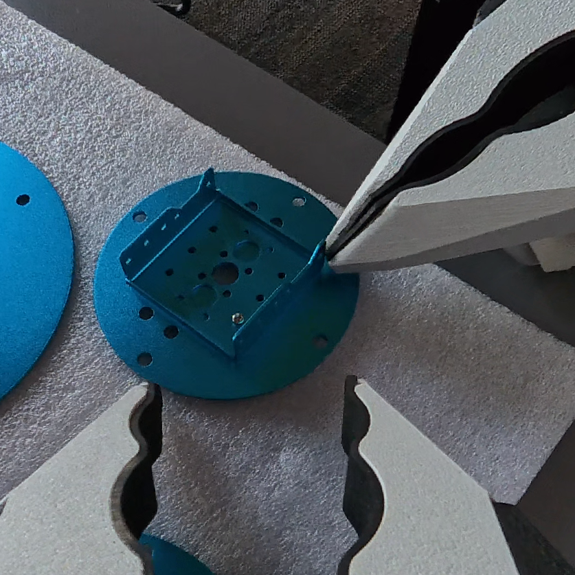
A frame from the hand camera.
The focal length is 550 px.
Camera distance of point 275,472?
A) 22.5 centimetres
B) 14.3 centimetres
B) 14.3 centimetres
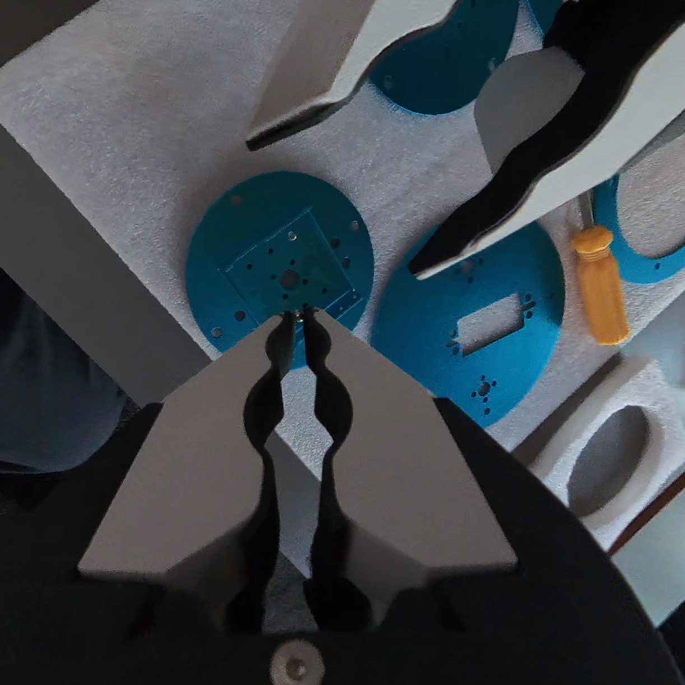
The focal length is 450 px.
Camera distance of point 368,332?
A) 30.0 centimetres
B) 15.1 centimetres
C) 21.2 centimetres
D) 42.3 centimetres
C) 21.2 centimetres
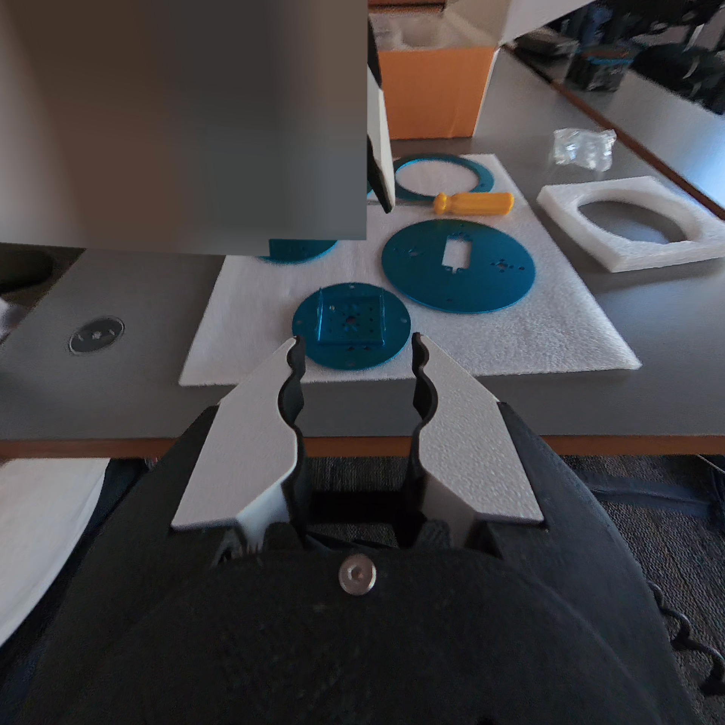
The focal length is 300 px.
Camera distance of point 174,271?
A) 25.3 centimetres
B) 11.9 centimetres
A) 25.3 centimetres
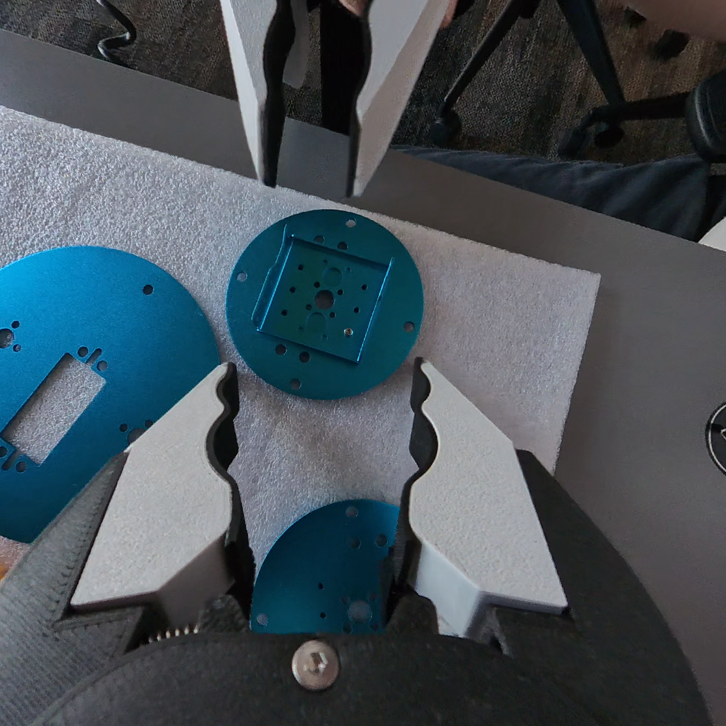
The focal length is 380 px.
Camera distance of point 316,306?
A) 10.0 centimetres
B) 15.8 centimetres
B) 15.8 centimetres
